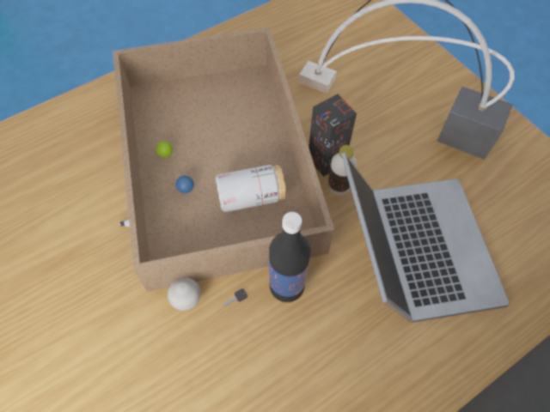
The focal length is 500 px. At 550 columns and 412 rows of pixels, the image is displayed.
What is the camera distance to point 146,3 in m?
2.671

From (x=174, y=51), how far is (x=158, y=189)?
36.6 centimetres

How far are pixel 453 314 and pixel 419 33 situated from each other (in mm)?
841

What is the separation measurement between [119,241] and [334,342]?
0.519m

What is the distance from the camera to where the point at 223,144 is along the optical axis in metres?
1.240

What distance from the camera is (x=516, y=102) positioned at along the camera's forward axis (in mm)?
2343

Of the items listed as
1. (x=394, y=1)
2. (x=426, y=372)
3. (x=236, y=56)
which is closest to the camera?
(x=426, y=372)

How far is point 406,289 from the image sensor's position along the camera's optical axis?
1047mm

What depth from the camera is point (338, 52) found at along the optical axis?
140.3 cm

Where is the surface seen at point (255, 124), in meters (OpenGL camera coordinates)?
(-0.050, 0.208, -1.271)

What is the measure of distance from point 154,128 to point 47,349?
576 mm

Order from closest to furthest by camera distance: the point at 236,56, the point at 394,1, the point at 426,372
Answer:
the point at 426,372 < the point at 394,1 < the point at 236,56

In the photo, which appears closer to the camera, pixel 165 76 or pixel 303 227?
pixel 303 227

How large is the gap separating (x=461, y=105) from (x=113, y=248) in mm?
866

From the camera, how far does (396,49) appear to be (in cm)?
141.1

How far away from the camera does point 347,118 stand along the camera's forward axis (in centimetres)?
104.3

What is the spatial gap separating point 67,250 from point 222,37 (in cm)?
64.1

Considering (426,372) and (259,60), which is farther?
(259,60)

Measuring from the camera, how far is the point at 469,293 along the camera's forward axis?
1044 mm

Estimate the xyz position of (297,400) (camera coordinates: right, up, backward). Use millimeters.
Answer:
(44, -373, -949)

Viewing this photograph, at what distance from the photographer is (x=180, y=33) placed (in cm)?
255.9

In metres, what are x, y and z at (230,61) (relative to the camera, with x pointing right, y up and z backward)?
(-0.119, 0.390, -1.335)
